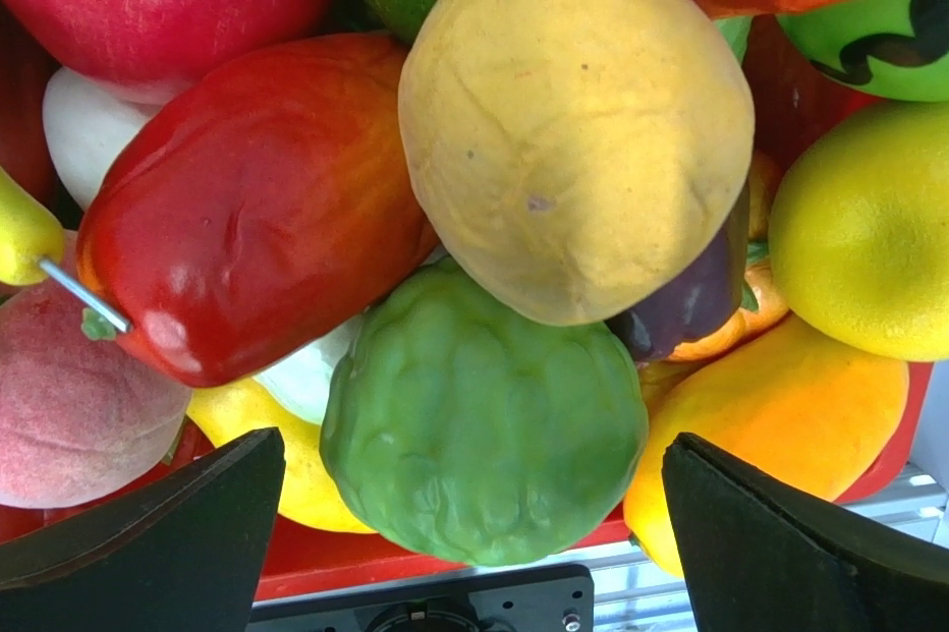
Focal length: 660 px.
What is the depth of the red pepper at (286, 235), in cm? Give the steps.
Real size: about 5.5 cm
Endpoints: (196, 86), (340, 324)
Size in the image = sqrt((340 - 196)^2 + (324 - 86)^2) = 278 px
Depth = focal length * real size / size in the image = 660 * 5.5 / 278 = 13.1 cm
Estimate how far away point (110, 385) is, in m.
0.16
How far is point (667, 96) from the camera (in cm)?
9.6
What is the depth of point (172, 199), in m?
0.12
